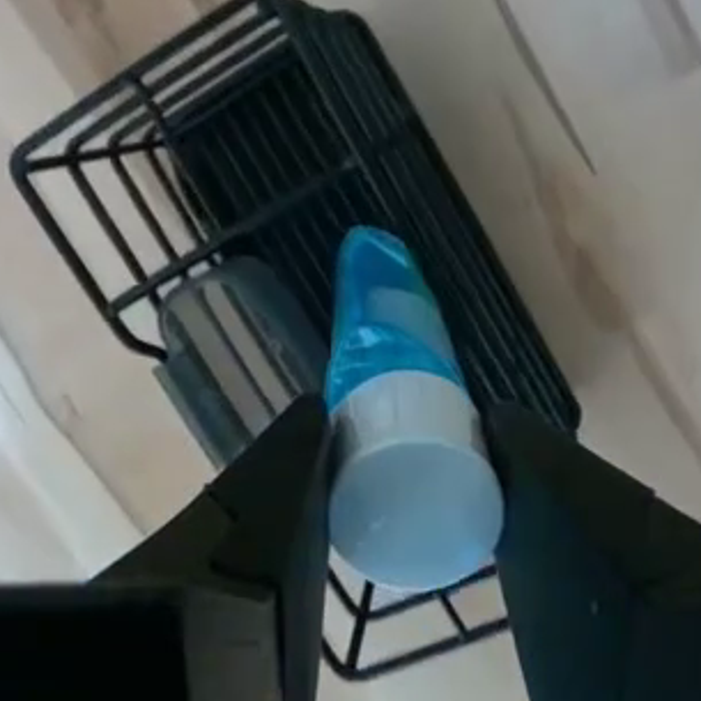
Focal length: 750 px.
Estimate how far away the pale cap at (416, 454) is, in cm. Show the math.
Physical size ≈ 2.7 cm
Endpoints: (416, 375), (416, 591)
Apparent size = 591 − 375 = 216 px
Depth = focal length × physical size / apparent size = 750 × 2.7 / 216 = 9.4 cm
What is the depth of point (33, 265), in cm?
28.9
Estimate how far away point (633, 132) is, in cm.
23.1
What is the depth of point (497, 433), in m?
0.094
